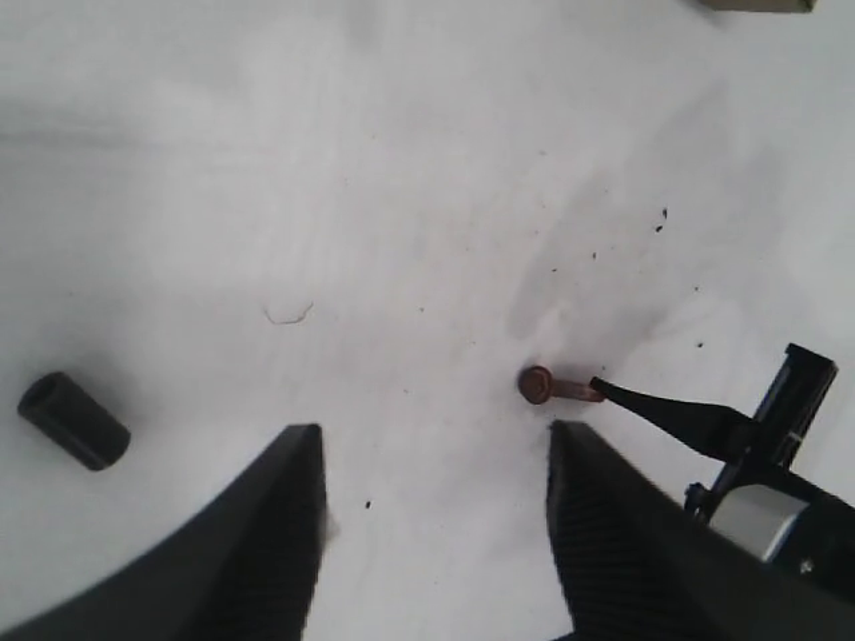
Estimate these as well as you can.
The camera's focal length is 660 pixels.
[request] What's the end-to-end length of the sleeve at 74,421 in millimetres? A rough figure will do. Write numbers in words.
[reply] thirty-nine millimetres
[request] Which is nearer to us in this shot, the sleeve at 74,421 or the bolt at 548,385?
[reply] the sleeve
